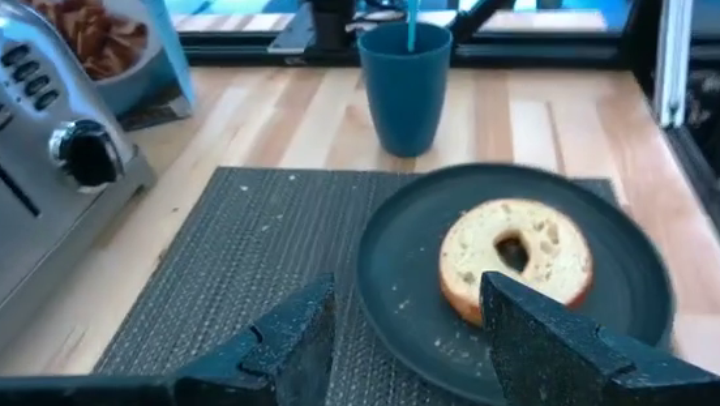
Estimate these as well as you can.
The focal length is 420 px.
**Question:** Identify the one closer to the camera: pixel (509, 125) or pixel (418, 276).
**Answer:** pixel (418, 276)

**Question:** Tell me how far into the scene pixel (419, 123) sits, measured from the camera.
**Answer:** 14.8 inches or so.

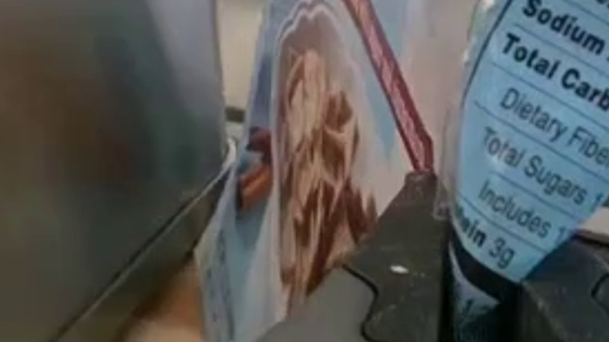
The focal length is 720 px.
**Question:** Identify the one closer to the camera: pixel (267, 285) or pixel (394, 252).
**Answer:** pixel (394, 252)

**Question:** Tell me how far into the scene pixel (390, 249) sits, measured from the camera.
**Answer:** 3.2 inches or so.

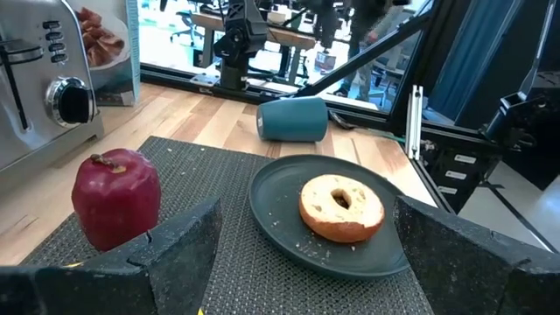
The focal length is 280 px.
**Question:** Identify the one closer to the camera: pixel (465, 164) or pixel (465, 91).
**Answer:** pixel (465, 164)

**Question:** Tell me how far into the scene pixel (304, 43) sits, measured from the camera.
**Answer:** 67.0 inches or so.

